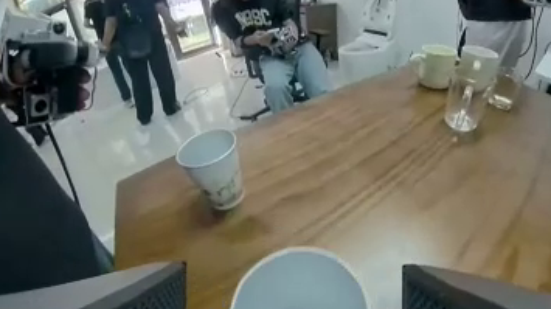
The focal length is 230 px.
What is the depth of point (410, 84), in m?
0.537
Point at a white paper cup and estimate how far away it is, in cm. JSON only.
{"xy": [216, 182], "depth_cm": 26.7}
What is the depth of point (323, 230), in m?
0.261
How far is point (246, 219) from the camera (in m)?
0.288
